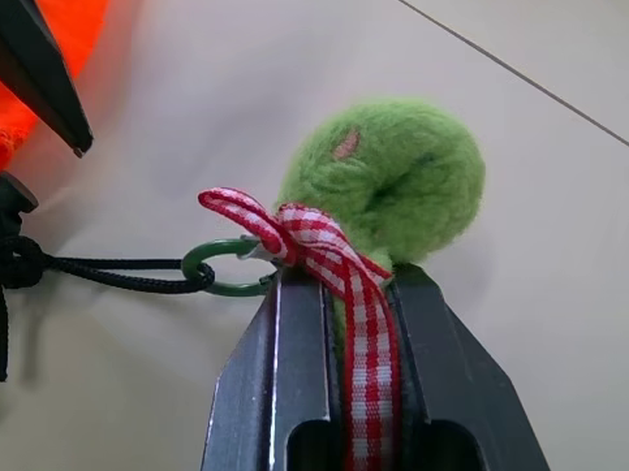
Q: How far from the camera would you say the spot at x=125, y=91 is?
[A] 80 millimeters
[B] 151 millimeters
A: [B] 151 millimeters
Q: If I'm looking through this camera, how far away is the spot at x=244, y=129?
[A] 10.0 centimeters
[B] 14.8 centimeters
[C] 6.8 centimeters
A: [B] 14.8 centimeters
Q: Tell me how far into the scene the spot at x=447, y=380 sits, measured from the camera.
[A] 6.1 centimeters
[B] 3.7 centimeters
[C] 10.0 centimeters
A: [A] 6.1 centimeters
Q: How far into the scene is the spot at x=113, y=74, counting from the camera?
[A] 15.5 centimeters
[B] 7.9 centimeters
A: [A] 15.5 centimeters
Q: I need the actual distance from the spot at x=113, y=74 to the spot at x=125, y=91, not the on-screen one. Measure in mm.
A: 9 millimeters
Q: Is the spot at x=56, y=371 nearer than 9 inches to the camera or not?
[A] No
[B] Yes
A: [B] Yes
